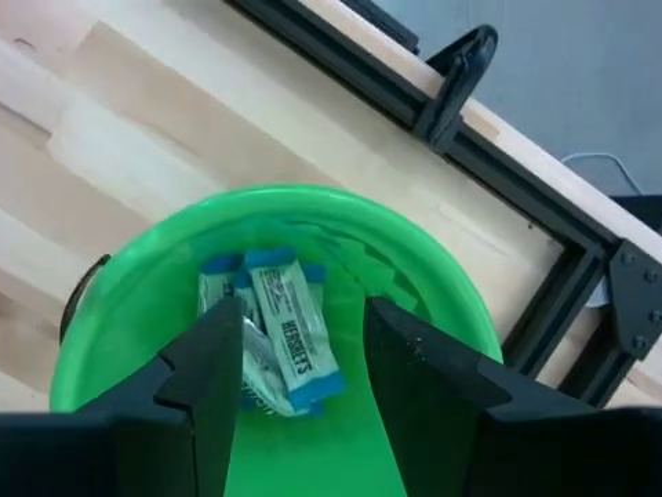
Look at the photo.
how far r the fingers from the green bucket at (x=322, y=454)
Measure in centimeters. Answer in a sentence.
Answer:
The distance separating the green bucket from the fingertips is 16.1 cm.
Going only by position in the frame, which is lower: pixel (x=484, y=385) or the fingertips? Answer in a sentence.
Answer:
Pixel (x=484, y=385) is lower in the frame.
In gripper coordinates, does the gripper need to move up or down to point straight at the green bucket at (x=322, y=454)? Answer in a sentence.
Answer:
To aim directly at the green bucket at (x=322, y=454), the end effector must shift, in its own frame, down.
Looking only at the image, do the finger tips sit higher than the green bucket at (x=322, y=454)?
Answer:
Yes.
